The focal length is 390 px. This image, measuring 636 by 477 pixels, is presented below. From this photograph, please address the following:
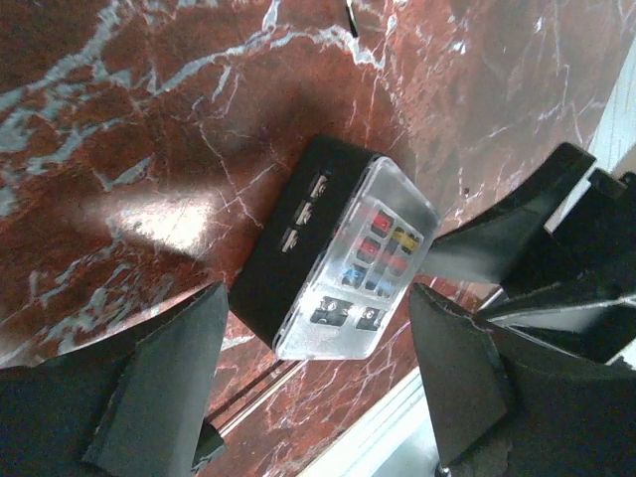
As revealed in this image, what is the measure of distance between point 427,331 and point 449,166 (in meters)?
0.172

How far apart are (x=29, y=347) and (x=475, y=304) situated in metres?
0.451

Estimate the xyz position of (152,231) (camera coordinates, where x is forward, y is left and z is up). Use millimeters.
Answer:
(129, 56, 3)

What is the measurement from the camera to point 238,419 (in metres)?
0.210

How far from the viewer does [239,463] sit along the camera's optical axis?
0.230m

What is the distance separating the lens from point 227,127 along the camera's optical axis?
0.133 meters

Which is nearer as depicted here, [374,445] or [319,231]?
[319,231]

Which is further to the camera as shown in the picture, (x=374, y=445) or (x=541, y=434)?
(x=374, y=445)

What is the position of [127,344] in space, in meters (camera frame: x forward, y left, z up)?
(0.081, 0.040, -0.022)

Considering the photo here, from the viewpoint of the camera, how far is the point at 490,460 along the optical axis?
0.080 meters

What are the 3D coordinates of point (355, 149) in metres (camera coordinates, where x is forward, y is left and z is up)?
(0.148, -0.014, 0.034)

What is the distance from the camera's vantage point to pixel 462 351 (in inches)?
3.75

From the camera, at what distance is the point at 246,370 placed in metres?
0.197

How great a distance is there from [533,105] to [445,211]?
137mm

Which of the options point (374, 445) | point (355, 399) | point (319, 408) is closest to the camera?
point (319, 408)

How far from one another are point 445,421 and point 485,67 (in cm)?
22.4

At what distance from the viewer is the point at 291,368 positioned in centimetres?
22.6

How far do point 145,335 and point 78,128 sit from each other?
58 millimetres

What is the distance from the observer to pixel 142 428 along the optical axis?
0.079m

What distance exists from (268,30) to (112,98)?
0.185ft

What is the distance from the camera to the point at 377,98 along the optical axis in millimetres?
183

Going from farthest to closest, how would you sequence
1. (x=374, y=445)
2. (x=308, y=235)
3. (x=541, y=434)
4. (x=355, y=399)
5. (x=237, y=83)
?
(x=374, y=445), (x=355, y=399), (x=308, y=235), (x=237, y=83), (x=541, y=434)

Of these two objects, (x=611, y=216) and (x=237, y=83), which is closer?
(x=237, y=83)
